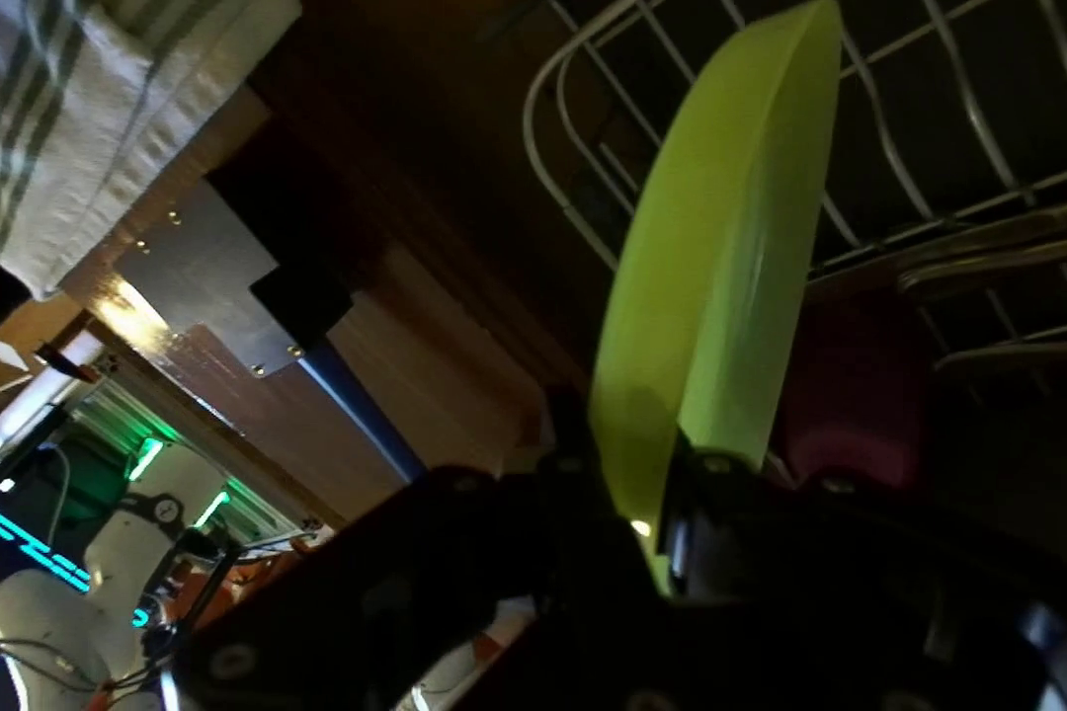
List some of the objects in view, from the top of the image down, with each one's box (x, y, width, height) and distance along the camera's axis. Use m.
dark red object: [779, 292, 150, 197]; 0.354 m
blue rod: [299, 340, 127, 142]; 0.353 m

